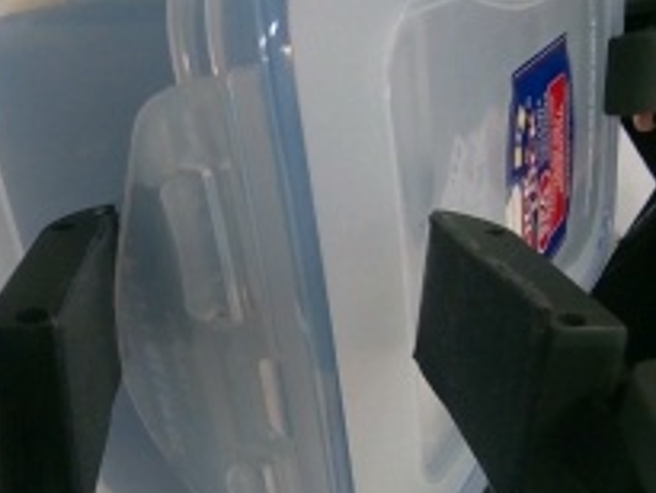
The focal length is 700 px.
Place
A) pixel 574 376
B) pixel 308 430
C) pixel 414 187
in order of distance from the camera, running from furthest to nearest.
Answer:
1. pixel 414 187
2. pixel 308 430
3. pixel 574 376

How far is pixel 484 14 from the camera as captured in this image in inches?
6.76

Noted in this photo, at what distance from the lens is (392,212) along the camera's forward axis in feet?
0.434

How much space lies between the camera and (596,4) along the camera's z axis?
22.8 centimetres

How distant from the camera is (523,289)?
8.6cm

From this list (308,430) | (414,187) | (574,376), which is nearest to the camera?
(574,376)

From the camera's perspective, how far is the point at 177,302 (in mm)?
107

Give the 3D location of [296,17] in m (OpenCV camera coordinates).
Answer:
(-0.005, -0.030, 0.095)

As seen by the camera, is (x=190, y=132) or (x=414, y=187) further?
(x=414, y=187)

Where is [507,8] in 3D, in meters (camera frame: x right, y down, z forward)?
(0.043, -0.058, 0.181)

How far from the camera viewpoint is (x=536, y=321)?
8.2cm

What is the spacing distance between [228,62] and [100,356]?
0.141 ft

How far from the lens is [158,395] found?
118 mm

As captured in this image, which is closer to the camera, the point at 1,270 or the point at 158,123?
the point at 158,123

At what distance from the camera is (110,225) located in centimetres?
10.5

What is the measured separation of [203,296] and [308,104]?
3.2 centimetres

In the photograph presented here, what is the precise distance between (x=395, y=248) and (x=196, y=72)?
56mm

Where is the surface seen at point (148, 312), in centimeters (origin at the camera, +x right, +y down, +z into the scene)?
(-3.0, 1.1, 11.2)

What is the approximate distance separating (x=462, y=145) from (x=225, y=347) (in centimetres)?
9.2

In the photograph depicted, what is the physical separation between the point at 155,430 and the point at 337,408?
0.127 ft

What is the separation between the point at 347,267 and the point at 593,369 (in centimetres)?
4.0

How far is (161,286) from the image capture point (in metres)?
0.108

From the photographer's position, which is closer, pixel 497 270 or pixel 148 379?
pixel 497 270
